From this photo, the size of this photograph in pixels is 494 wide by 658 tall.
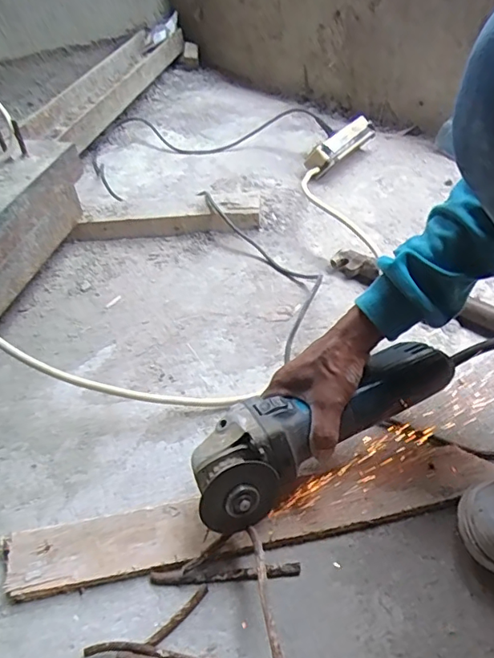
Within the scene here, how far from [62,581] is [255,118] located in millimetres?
1034

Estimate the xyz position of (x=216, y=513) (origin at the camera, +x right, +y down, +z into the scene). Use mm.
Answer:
(-24, 151, 429)

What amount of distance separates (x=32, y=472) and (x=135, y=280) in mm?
330

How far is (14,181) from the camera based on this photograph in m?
0.729

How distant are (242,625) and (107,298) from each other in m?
0.485

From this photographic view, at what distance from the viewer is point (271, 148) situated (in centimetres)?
108.2

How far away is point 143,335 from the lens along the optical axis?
27.66 inches

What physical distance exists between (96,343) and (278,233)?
0.339 m

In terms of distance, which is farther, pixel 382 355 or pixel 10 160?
pixel 10 160

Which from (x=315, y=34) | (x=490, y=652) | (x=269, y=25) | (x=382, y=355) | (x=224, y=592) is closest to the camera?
(x=490, y=652)

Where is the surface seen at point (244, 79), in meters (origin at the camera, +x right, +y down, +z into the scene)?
(-0.007, -0.665, 1.407)

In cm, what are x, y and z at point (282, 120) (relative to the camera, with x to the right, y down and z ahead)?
(7.5, -43.2, 109.6)

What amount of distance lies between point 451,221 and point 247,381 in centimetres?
29.9

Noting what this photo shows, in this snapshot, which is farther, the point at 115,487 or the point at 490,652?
the point at 115,487

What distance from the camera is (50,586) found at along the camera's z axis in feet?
1.500

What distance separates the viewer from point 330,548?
1.543 ft

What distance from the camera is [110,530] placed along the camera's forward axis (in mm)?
488

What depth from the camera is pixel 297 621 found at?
427mm

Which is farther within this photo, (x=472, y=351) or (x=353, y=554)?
(x=472, y=351)

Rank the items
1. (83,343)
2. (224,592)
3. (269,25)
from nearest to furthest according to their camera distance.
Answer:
(224,592) → (83,343) → (269,25)

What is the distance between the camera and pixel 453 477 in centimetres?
49.5

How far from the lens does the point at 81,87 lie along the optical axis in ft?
3.949

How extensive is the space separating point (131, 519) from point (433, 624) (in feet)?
0.902
